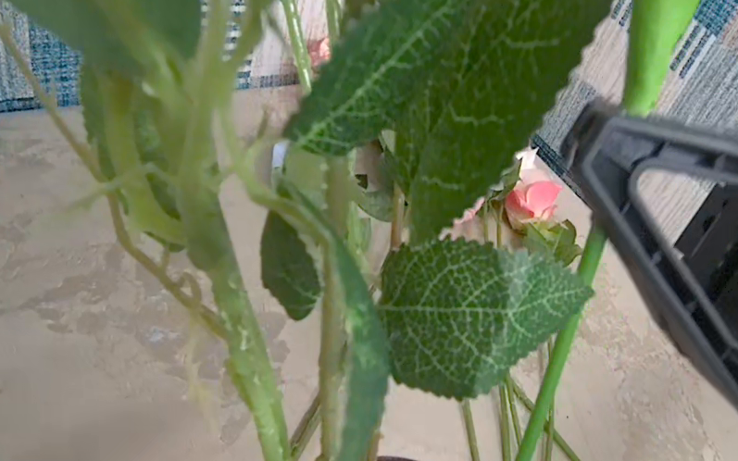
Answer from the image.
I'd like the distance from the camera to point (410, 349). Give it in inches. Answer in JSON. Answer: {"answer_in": 4.9}
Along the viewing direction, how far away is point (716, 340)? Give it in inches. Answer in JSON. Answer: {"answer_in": 5.6}
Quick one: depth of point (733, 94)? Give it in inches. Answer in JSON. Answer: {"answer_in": 26.0}
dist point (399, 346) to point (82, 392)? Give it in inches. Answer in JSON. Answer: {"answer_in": 15.3}
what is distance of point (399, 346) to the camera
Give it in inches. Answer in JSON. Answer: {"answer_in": 4.9}
